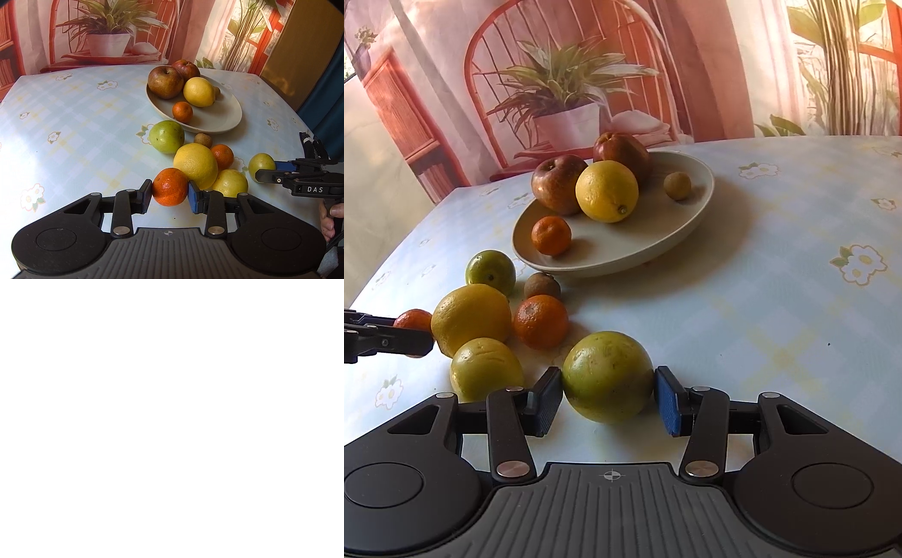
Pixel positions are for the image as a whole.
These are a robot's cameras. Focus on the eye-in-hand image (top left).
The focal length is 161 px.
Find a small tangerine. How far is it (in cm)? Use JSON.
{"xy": [169, 187], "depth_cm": 12.7}
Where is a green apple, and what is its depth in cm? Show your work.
Location: (166, 136)
Opposite edges: (156, 148), (178, 124)
Apparent size = sqrt((178 - 156)**2 + (148 - 124)**2) = 33 px
True size ~ 4.2 cm
Depth = focal length * true size / apparent size = 161 * 4.2 / 33 = 20.5 cm
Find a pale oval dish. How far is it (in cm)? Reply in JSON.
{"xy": [217, 120], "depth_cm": 27.3}
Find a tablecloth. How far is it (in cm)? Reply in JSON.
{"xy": [75, 133], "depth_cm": 20.3}
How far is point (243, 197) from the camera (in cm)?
8.4
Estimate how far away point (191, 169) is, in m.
0.158
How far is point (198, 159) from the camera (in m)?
0.160
